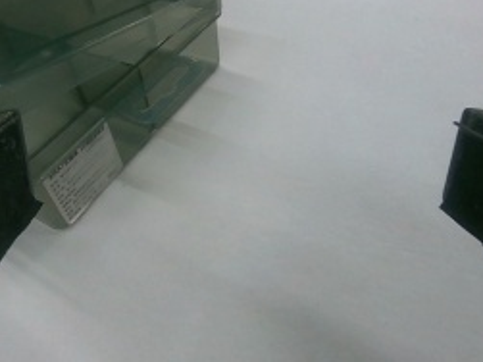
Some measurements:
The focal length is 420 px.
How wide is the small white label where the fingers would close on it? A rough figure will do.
about 34 mm
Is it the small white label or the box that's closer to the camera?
the small white label
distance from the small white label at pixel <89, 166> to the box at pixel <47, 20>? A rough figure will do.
about 94 mm
